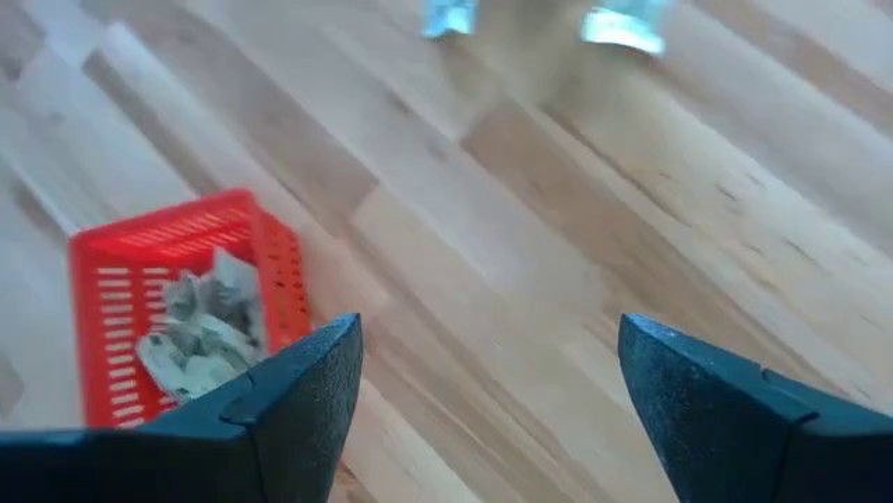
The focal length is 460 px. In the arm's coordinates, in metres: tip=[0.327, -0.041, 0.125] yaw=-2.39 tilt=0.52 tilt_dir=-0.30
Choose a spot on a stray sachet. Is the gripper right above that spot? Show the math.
Stray sachet: at (621, 23)
Going straight down, the gripper lands at: (545, 310)
Gap right in the image ≈ 0.042 m
Gap up in the image ≈ 0.143 m
Image right, in the arm's axes = (cos(yaw), sin(yaw)) = (cos(-2.39), sin(-2.39)) = (-0.731, -0.683)
Image up, in the arm's axes = (-sin(yaw), cos(yaw)) = (0.683, -0.731)
Move = gap right × image right + gap up × image up = 0.042 × (-0.731, -0.683) + 0.143 × (0.683, -0.731) = (0.067, -0.133) m
New position = tip + move = (0.327, -0.041) + (0.067, -0.133) = (0.394, -0.174) m
Length of the move = √(0.067² + (-0.133)²) = 0.149 m
Lined up (within 0.02 m)? 0.149 ≥ 0.02, so no
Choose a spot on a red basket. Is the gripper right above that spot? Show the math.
Red basket: at (131, 253)
Going straight down, the gripper lands at: (545, 310)
Gap right in the image ≈ -0.229 m
Gap up in the image ≈ 0.032 m
Image right, in the arm's axes = (cos(yaw), sin(yaw)) = (cos(-2.39), sin(-2.39)) = (-0.731, -0.683)
Image up, in the arm's axes = (-sin(yaw), cos(yaw)) = (0.683, -0.731)
Move = gap right × image right + gap up × image up = -0.229 × (-0.731, -0.683) + 0.032 × (0.683, -0.731) = (0.189, 0.133) m
New position = tip + move = (0.327, -0.041) + (0.189, 0.133) = (0.516, 0.092) m
Length of the move = √(0.189² + 0.133²) = 0.231 m
Lined up (within 0.02 m)? 0.231 ≥ 0.02, so no
